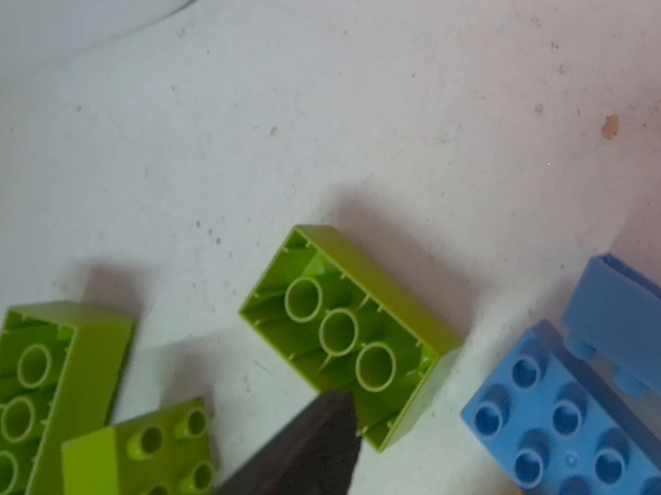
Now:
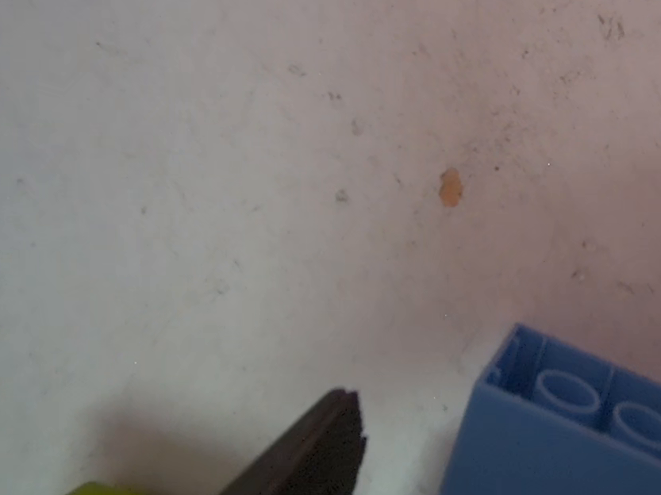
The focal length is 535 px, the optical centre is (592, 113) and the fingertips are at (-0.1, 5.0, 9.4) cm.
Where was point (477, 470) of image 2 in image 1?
[584, 309]
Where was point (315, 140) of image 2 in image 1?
[533, 68]
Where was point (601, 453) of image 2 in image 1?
out of view
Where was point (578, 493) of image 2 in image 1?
[653, 330]
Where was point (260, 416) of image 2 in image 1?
[442, 228]
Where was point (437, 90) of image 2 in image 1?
[621, 63]
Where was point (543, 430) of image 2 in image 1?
[635, 295]
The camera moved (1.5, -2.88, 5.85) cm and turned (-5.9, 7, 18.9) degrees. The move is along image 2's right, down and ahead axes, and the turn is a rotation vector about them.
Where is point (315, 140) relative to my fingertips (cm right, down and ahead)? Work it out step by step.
In image 1: (533, 68)
Lens distortion: small
Without the rotation = (533, 68) rotated by (5.9, -7, -18.9) degrees = (444, 45)
Parallax in x = 444 - 315 = 129 px
Pixels from centre = 444 - 592 = -148 px
Depth = (focal length * move right - pixels from centre * move ahead) / parallax = (535 * 1.5 - (-148) * 5.85) / 129 = (802.5 - (-865.8)) / 129 = 1668.3 / 129 = 12.9 cm
Right of the camera = (x - centre x) * depth / focal length = (315 - 592) * 12.9 / 535 = -6.7 cm
Down from the camera = (y - centre y) * depth / focal length = (140 - 113) * 12.9 / 535 = 0.7 cm
Offset = (right, down, depth) - fingertips = (-6.7, 0.7, 12.9) - (-0.1, 5.0, 9.4) = (-6.6, -4.3, 3.5) cm
Would closing now pinch that exact spot? no
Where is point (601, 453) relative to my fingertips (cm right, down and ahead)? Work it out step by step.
In image 1: out of view, so can't triangulate
Depth by eye: about 9.3 cm
Right of the camera: about 0.2 cm
Down from the camera: about 5.5 cm
Offset = (right, down, depth) - fingertips = (0.2, 5.5, 9.3) - (-0.1, 5.0, 9.4) = (0.3, 0.5, -0.1) cm
Would closing now pinch that exact spot? yes
